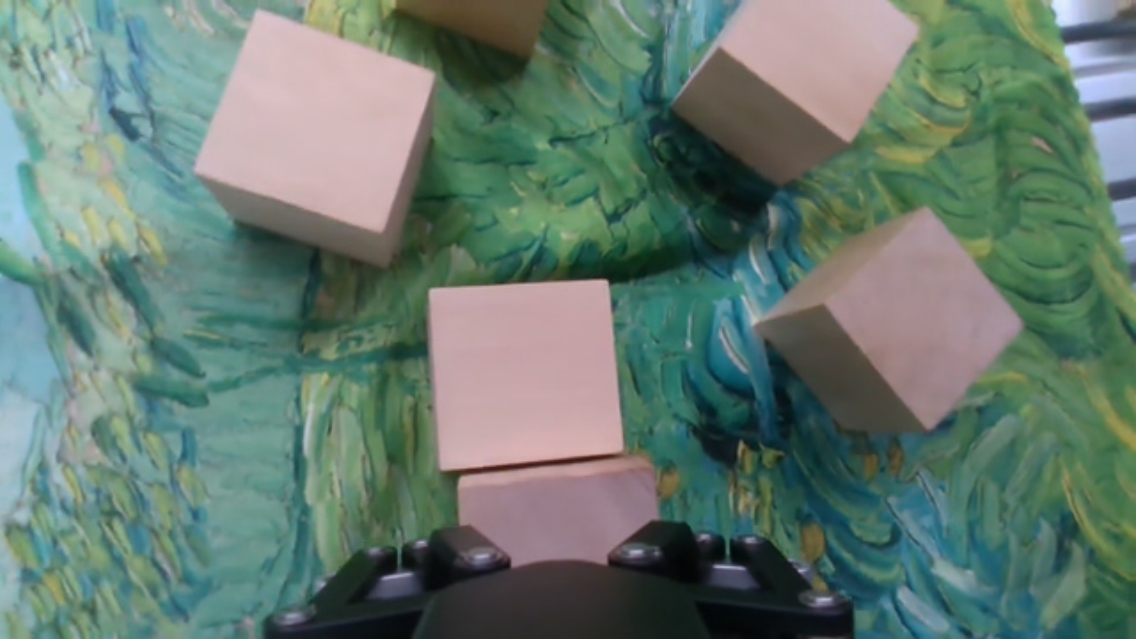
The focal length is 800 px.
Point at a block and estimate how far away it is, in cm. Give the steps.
Location: (890, 329)
Edges: (818, 397), (972, 263)
Size in pixels = √((972 - 818)² + (397 - 263)²) = 204 px
True size ≈ 7.8 cm
Depth = focal length × true size / size in pixels = 800 × 7.8 / 204 = 30.6 cm
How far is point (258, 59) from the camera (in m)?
0.255
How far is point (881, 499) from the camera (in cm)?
33.8
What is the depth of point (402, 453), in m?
0.301
